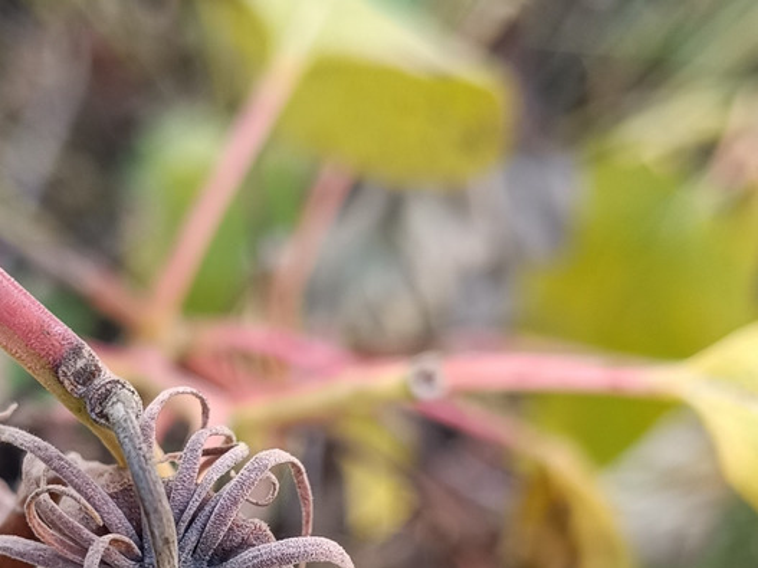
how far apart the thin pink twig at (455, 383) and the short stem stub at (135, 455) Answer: 64 millimeters.
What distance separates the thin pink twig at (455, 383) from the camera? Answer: 177 millimeters.
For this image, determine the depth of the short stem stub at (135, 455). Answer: 124 millimeters.
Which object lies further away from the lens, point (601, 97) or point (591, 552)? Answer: Point (601, 97).
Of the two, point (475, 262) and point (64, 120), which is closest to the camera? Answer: Point (475, 262).
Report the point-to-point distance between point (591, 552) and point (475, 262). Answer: 105 millimeters.
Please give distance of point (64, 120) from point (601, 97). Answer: 124 millimeters.
